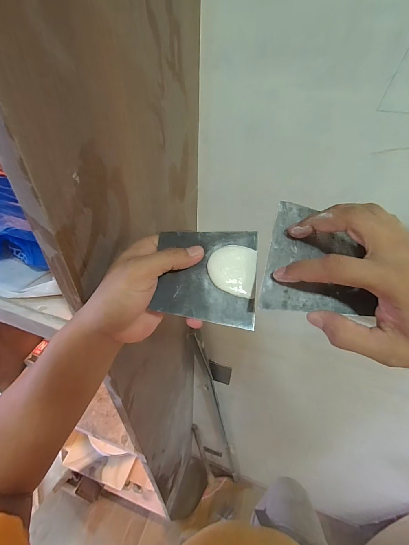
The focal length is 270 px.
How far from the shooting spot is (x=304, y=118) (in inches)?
15.46

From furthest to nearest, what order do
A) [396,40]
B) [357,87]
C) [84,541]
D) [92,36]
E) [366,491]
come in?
[84,541] > [366,491] > [357,87] > [396,40] > [92,36]

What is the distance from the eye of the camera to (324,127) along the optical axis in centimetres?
38.9

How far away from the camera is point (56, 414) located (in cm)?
26.7

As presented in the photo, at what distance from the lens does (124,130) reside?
26.2 centimetres

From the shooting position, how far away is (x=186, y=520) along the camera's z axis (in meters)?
1.553

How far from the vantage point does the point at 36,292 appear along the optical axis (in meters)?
0.335

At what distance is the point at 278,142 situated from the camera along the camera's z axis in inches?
16.72

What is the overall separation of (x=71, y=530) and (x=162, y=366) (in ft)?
5.441

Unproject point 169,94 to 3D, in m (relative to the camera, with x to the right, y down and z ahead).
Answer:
(-0.042, -0.214, 0.325)

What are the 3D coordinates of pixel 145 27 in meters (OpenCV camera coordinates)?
(-0.056, -0.230, 0.252)

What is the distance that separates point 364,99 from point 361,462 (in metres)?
1.335

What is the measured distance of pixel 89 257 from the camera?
0.847 feet

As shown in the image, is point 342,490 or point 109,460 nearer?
point 109,460

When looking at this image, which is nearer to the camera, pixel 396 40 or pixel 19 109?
pixel 19 109

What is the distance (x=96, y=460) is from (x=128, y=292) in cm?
108.1

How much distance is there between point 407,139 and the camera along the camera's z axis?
364mm

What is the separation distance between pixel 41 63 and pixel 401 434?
1313 mm

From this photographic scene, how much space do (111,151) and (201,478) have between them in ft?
6.656

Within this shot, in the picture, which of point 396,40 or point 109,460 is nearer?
point 396,40

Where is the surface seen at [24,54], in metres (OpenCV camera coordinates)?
(-0.104, -0.126, 0.156)

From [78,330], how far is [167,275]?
0.094 m

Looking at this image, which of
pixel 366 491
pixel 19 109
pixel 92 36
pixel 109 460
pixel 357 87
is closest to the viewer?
pixel 19 109
